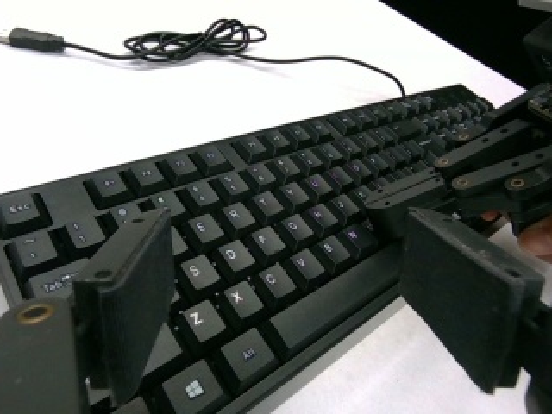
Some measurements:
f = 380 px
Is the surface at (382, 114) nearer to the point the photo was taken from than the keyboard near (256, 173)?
no

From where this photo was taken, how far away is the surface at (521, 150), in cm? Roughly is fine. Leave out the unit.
20

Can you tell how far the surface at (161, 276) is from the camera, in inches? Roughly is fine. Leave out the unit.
4

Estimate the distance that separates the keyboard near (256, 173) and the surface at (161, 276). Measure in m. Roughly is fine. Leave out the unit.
0.12

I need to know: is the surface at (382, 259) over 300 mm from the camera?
no

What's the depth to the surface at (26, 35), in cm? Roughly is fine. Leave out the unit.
26

